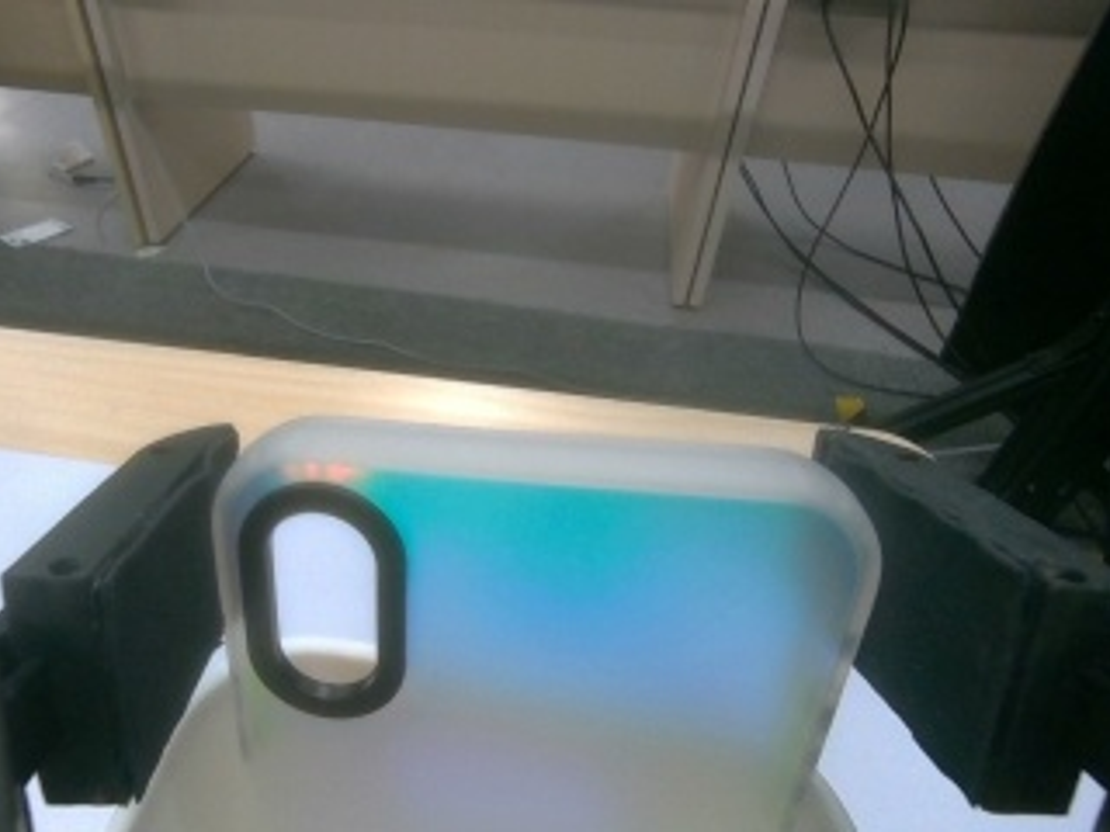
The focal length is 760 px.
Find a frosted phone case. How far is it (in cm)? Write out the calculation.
Pixel: (626, 587)
Edge pixels: (227, 625), (861, 625)
Apparent size = 861 - 227 = 634 px
True size ≈ 6.9 cm
Distance = focal length × true size / apparent size = 760 × 6.9 / 634 = 8.3 cm
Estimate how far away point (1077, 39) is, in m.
1.074
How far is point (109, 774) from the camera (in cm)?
7.3
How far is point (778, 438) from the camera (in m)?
0.298
